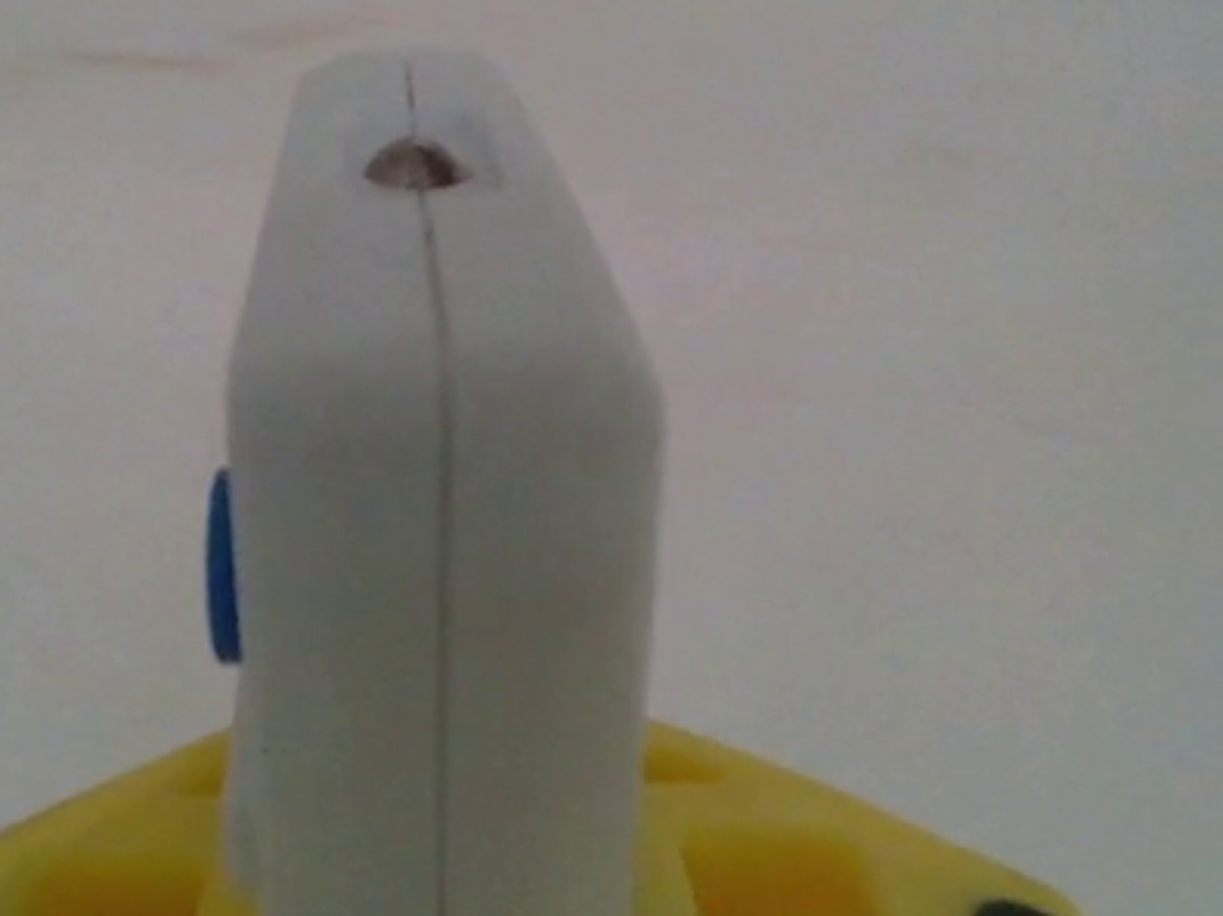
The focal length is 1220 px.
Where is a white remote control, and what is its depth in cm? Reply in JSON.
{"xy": [447, 437], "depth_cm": 4.7}
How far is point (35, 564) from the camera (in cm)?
22.8
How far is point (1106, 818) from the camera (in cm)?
24.8
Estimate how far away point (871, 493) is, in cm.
24.7
